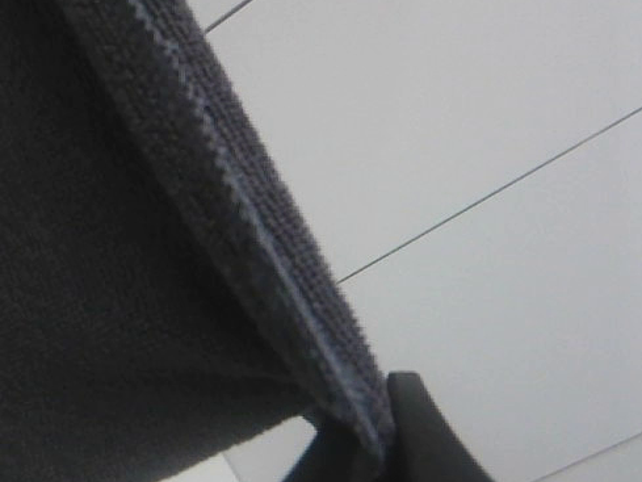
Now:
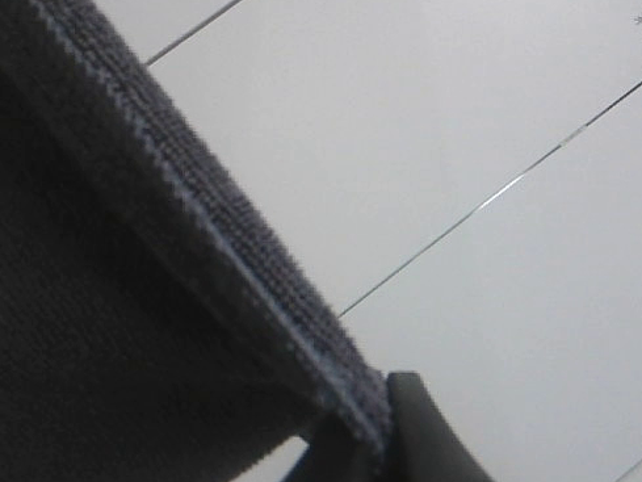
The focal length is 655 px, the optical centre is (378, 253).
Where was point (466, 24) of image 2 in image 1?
out of view
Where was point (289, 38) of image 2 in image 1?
out of view
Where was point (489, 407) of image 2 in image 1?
[612, 306]
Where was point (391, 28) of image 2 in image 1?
out of view
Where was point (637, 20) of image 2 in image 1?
out of view
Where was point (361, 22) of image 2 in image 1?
out of view
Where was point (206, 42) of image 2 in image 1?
out of view
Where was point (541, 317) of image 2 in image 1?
out of view
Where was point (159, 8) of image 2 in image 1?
out of view
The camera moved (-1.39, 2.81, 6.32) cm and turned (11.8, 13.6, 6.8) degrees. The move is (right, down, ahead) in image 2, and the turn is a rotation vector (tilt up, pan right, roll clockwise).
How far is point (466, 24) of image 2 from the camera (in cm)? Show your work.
Same point in image 1: out of view, so can't triangulate
Estimated depth: about 56.2 cm
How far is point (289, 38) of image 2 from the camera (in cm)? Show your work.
Same point in image 1: out of view, so can't triangulate
Estimated depth: about 54.2 cm
